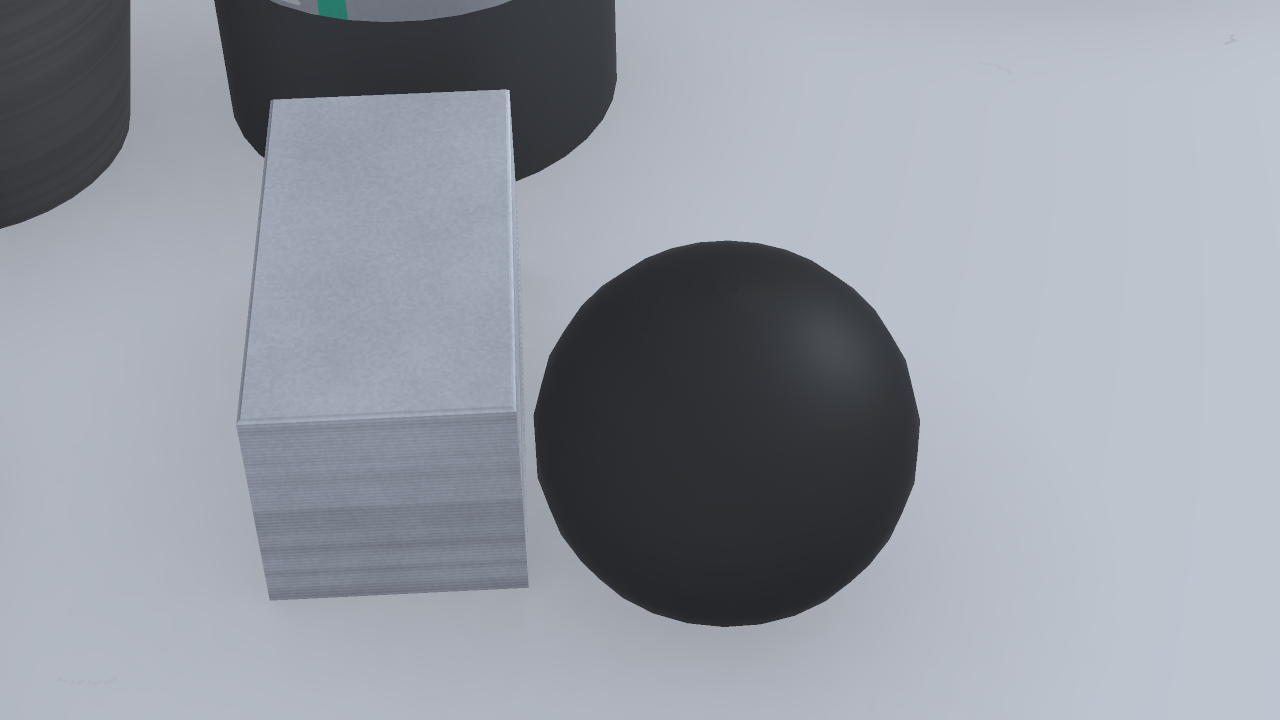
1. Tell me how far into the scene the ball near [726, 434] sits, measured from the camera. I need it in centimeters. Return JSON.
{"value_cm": 30.5}
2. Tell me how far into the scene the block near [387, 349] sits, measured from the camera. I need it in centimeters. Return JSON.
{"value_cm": 33.2}
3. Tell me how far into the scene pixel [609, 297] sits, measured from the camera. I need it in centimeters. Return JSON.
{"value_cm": 32.3}
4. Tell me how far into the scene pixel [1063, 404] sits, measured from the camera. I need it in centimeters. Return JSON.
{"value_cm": 37.8}
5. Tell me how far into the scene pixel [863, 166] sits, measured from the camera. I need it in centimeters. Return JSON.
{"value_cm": 42.5}
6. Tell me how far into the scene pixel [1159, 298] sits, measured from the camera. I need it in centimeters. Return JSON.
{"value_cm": 39.7}
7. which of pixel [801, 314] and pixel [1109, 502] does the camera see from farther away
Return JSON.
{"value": "pixel [1109, 502]"}
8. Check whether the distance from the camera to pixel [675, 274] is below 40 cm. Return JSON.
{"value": true}
